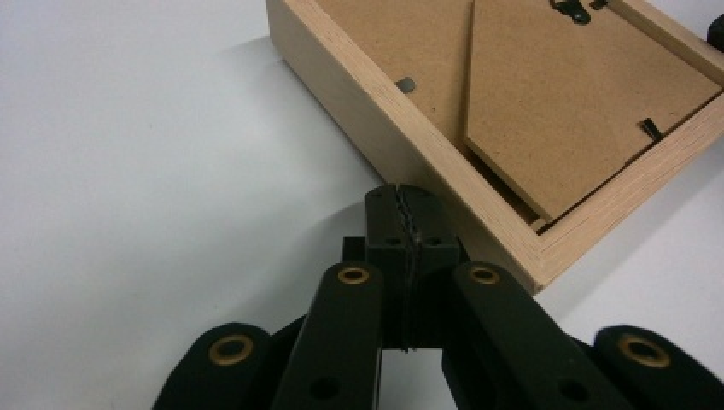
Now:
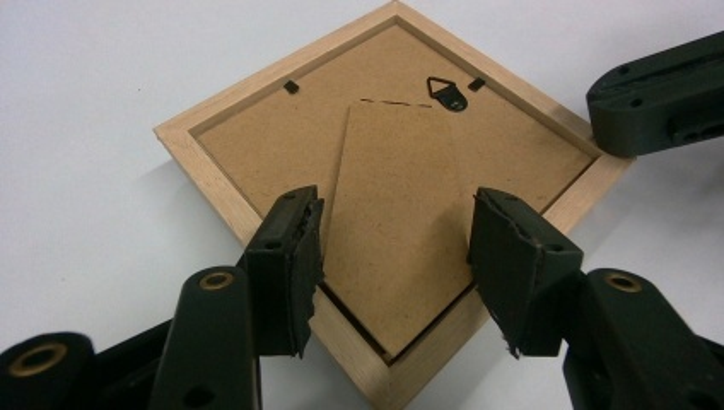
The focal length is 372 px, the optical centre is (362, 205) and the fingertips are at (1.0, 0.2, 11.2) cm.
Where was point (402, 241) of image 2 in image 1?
[546, 120]
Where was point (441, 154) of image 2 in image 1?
[572, 55]
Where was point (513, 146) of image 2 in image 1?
[639, 63]
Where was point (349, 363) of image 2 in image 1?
[496, 225]
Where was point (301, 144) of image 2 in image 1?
[421, 25]
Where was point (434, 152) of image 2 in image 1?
[566, 52]
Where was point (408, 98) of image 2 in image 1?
[531, 3]
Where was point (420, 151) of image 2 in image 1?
[552, 48]
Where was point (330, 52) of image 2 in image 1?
out of view
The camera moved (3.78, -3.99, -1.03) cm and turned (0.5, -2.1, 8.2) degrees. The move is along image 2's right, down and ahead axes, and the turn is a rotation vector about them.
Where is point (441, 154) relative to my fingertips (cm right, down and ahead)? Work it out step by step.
Same point in image 1: (572, 55)
Lens distortion: small
Without the rotation = (572, 55) rotated by (-0.5, 2.1, -8.2) degrees = (566, 26)
Disparity in y = 26 - 154 = -128 px
Pixels from centre = 26 - 205 = -179 px
Depth = (focal length × move down - pixels from centre × move ahead) / disparity = (372 × (-3.99) - (-179) × (-1.03)) / (-128) = (-1484.28 - 184.37) / (-128) = -1668.65 / (-128) = 13.0 cm
Right of the camera = (x - centre x) × depth / focal length = (441 - 362) × 13.0 / 372 = 2.8 cm
Down from the camera = (y - centre y) × depth / focal length = (154 - 205) × 13.0 / 372 = -1.8 cm
From the fingertips = (right, down, depth) - fingertips = (2.8, -1.8, 13.0) - (1.0, 0.2, 11.2) = (1.8, -2.0, 1.8) cm
Would the fingertips close on that exact spot? no
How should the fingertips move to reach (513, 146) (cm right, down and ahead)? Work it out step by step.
Same point in image 1: (639, 63)
Lens distortion: small
Without the rotation = (639, 63) rotated by (-0.5, 2.1, -8.2) degrees = (636, 23)
Disparity in x = 636 - 513 = 123 px
Pixels from centre = 636 - 362 = 274 px
Depth = (focal length × move right - pixels from centre × move ahead) / disparity = (372 × 3.78 - 274 × (-1.03)) / 123 = (1406.16 - (-282.22)) / 123 = 1688.38 / 123 = 13.7 cm
Right of the camera = (x - centre x) × depth / focal length = (513 - 362) × 13.7 / 372 = 5.6 cm
Down from the camera = (y - centre y) × depth / focal length = (146 - 205) × 13.7 / 372 = -2.2 cm
From the fingertips = (right, down, depth) - fingertips = (5.6, -2.2, 13.7) - (1.0, 0.2, 11.2) = (4.6, -2.4, 2.5) cm
Would the fingertips close on that exact spot? no
